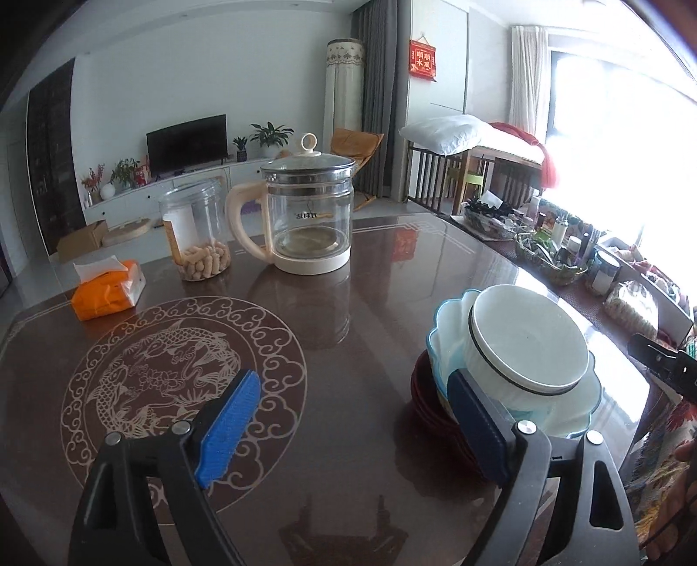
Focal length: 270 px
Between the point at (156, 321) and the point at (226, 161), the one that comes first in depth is the point at (156, 321).
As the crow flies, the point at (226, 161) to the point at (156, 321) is 2.60 m.
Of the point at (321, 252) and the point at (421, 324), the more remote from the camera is the point at (321, 252).
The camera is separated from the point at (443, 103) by 1.97 m.
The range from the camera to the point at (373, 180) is 2.43 m.
